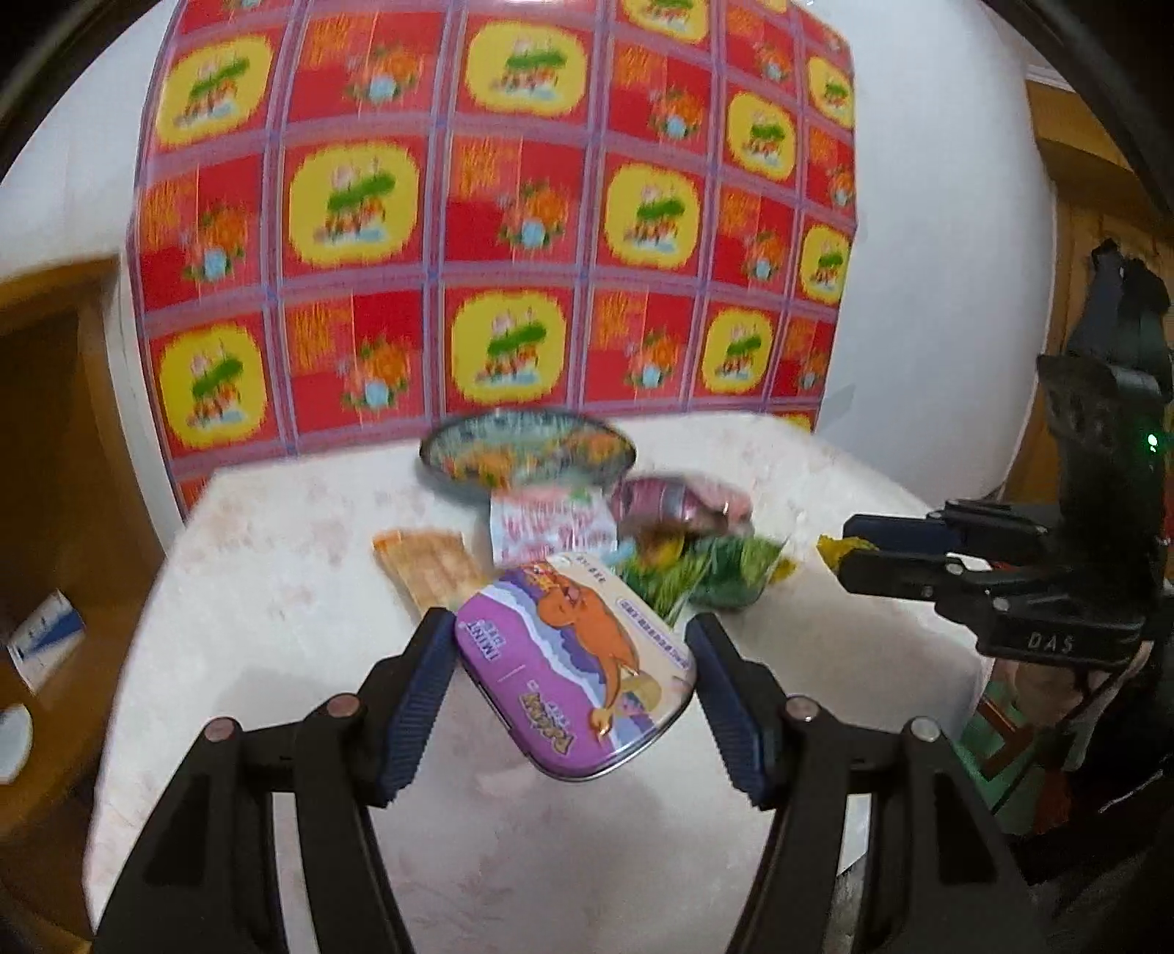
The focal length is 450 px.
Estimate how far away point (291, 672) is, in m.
0.17
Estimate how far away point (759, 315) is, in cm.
49.8
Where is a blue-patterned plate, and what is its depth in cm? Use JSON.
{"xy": [495, 459], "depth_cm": 31.5}
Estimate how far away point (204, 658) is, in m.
0.16
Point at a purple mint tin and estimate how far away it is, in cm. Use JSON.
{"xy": [580, 671], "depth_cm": 10.0}
